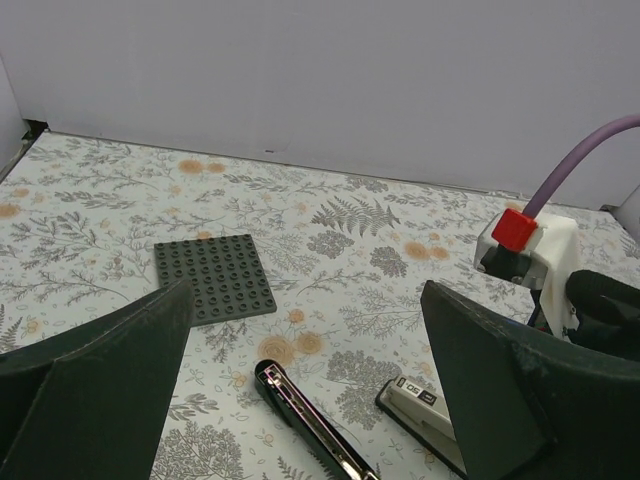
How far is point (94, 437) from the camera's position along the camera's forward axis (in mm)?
82

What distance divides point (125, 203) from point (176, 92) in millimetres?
204

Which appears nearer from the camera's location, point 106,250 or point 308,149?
point 106,250

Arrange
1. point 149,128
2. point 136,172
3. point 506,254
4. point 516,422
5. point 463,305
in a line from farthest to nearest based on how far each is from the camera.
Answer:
point 149,128 > point 136,172 > point 506,254 > point 463,305 > point 516,422

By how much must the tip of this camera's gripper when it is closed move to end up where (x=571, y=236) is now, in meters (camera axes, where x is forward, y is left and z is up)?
(0.068, -0.146, 0.022)

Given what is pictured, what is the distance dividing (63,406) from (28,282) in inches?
17.73

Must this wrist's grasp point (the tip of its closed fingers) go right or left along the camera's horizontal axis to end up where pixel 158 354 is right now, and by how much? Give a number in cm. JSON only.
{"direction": "left", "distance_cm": 4.4}

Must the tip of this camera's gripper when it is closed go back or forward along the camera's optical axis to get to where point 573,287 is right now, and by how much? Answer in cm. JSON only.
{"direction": "forward", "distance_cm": 7.4}

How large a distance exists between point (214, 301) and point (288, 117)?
0.360 m

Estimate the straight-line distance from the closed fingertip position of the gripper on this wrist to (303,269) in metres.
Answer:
0.385

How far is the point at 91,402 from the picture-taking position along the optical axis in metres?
0.081

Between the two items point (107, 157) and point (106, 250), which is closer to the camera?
point (106, 250)

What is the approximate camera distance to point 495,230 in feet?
0.727

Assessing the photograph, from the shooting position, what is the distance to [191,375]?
0.398m

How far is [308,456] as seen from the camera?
36.7 cm

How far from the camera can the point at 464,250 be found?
63.8 centimetres

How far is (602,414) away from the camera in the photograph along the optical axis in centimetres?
5.9

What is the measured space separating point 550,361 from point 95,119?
0.734 m

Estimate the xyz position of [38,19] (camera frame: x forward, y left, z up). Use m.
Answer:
(0.542, 0.382, 0.313)

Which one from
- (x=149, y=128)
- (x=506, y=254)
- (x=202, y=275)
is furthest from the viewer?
(x=149, y=128)

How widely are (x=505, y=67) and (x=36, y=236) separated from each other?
28.72 inches

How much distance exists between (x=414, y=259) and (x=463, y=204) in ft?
0.703

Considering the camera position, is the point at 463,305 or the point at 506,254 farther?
the point at 506,254

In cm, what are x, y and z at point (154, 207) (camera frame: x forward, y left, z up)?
(55.6, 22.4, 5.1)

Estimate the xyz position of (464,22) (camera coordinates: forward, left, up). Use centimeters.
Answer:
(58.3, -22.9, 33.2)

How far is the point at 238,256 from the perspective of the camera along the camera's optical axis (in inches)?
20.07

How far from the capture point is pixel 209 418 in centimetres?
37.2
